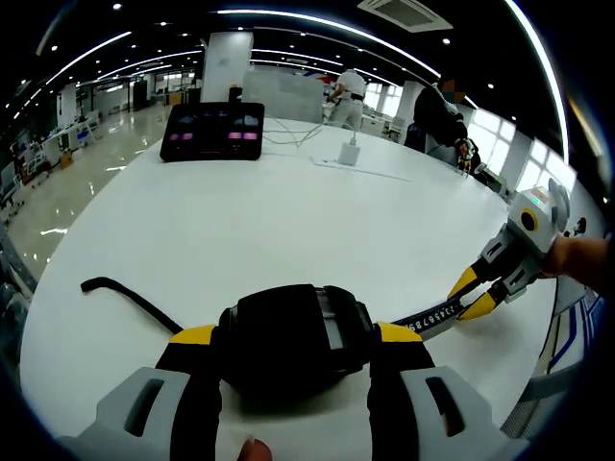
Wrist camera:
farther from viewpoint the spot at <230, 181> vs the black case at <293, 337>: spot at <230, 181>
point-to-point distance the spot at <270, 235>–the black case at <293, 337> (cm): 17.1
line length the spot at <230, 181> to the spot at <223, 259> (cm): 17.5
